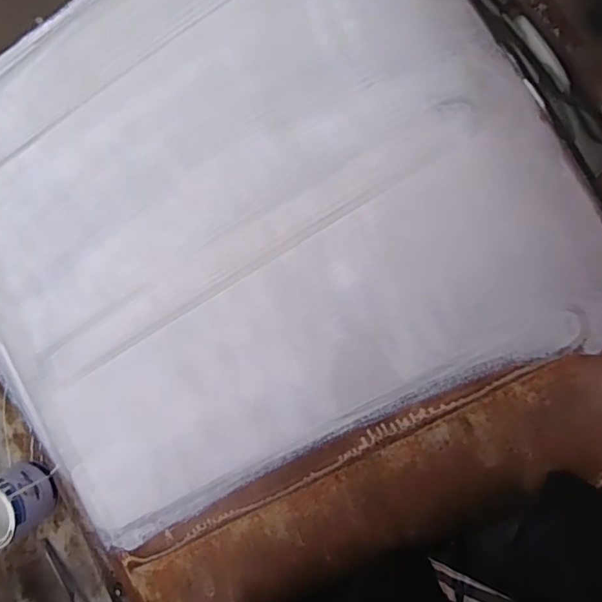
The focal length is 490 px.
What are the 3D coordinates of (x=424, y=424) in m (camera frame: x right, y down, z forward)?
(0.129, 0.132, 0.523)

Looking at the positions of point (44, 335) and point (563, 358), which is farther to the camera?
point (44, 335)

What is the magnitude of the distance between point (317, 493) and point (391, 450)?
9.5 cm

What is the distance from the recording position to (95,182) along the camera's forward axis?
575 millimetres

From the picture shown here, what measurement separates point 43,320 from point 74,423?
135 mm

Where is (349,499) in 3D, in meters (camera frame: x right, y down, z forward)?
(0.053, 0.220, 0.531)

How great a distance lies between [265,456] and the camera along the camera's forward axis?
0.54 metres

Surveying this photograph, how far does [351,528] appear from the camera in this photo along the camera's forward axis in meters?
0.53

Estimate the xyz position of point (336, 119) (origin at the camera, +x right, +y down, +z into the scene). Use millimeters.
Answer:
(37, -196, 548)

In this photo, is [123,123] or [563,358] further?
[123,123]

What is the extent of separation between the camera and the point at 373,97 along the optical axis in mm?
546

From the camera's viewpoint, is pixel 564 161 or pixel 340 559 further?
pixel 564 161

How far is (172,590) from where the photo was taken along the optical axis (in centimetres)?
55.7

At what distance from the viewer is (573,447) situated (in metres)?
0.54

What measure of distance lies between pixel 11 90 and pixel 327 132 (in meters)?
0.43

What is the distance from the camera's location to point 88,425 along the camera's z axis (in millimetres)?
581

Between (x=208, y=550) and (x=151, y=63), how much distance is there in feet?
1.89

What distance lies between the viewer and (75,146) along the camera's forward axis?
58.9cm

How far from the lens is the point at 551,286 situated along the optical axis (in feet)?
1.76

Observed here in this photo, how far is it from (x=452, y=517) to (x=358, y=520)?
0.10 m

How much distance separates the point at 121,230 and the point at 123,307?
9.2 centimetres
